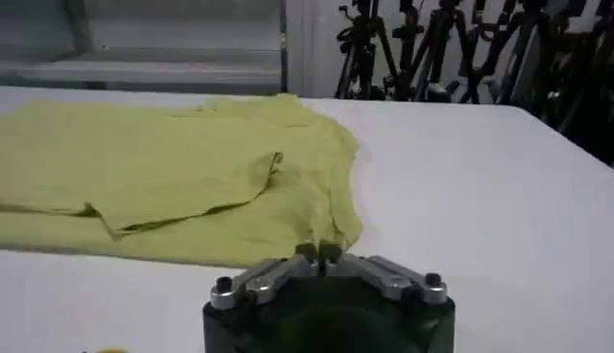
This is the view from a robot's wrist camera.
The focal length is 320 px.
> Compute the depth of the surface at 580,329 in camera coordinates. Use mm.
176
> Is the surface at 320,133 less than 990 mm away from where the picture was taken? (yes/no)
Yes
> How far does the surface at 471,211 lie from the point of view of this shot (mm)?
272
> From the camera, how far is the surface at 211,128 (mm)?
437
> Please report the distance between the lens and the surface at 473,184. Use mm.
310
> From this vantage point, how far off is the surface at 316,101 (mm)?
541
> is the surface at 185,79 further away than 600 mm from cam
(yes/no)
Yes
> How far apart, point to point, are the surface at 580,329 and the surface at 211,128 (mm)?
419
